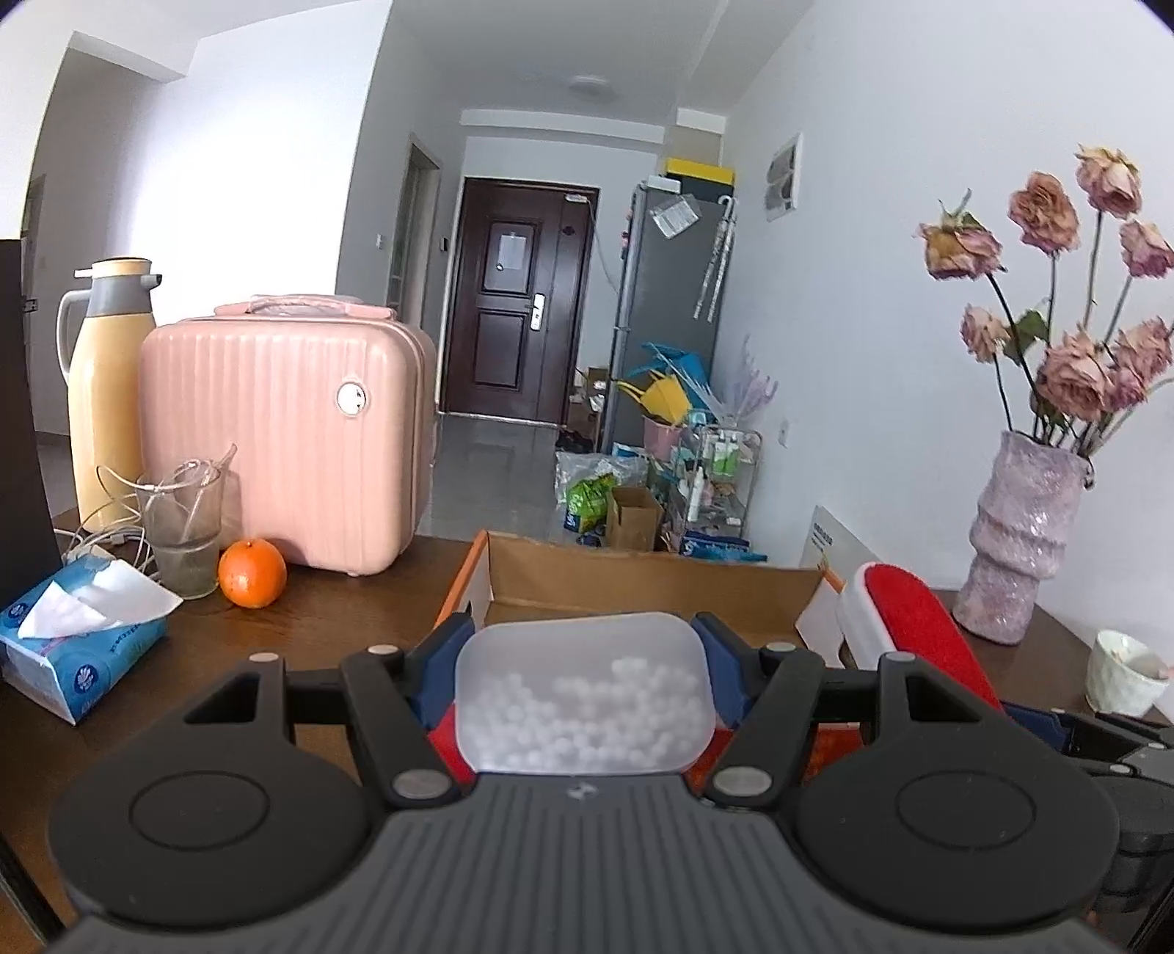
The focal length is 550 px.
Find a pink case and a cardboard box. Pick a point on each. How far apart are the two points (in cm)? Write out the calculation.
Pink case: at (332, 478), depth ≈ 44.7 cm
Cardboard box: at (633, 511), depth ≈ 227.0 cm
Difference in the image plane ≈ 43.9 cm
Depth difference = 227.0 - 44.7 = 182.3 cm
Total distance = √(difference in the image plane² + depth difference²) = √(43.9² + 182.3²) = 187.5 cm
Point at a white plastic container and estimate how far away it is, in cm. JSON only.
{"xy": [596, 693], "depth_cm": 11.6}
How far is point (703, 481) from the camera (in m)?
2.071
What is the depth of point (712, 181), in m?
2.726
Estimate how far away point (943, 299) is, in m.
0.951
